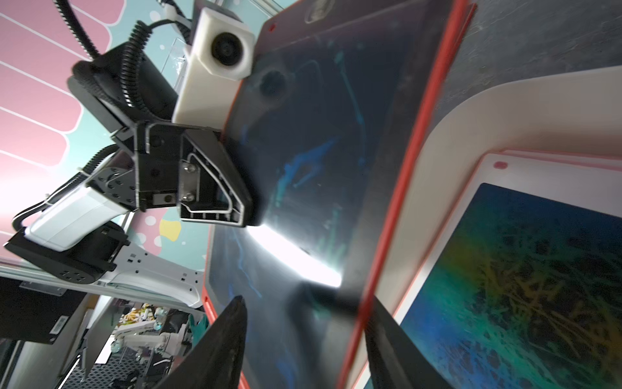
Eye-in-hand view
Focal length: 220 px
Operator: Find out if the spot at 544,335 is farther than 9 cm from the camera
(Y/N)
Robot: Y
Operator: depth of the spot at 510,188
Robot: 18.2 cm
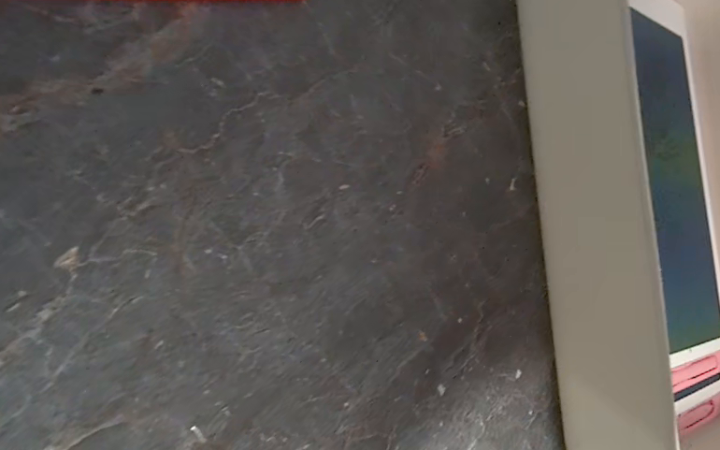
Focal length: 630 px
Operator: Find out if the spot at 250,404 is farther than 32 cm from the camera
(Y/N)
Robot: N
Operator: depth of the spot at 144,151
Robot: 23.9 cm
